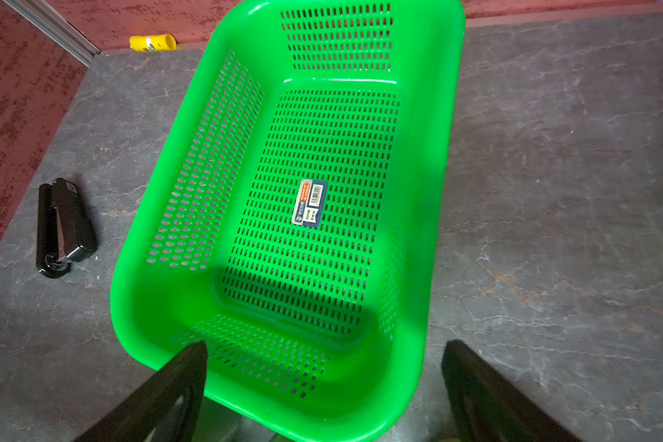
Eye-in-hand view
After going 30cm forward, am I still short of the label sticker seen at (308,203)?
No.

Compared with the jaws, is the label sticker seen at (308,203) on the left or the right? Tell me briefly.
I'd say left.

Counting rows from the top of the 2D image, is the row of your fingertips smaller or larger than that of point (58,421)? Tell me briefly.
The row number is smaller for the fingertips.

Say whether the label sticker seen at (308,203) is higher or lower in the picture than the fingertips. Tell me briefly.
In the picture, the label sticker seen at (308,203) appears higher than the fingertips.

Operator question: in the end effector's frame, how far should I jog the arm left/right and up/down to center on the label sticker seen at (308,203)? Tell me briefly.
Shift 1.6cm to the left and 3.5cm down.

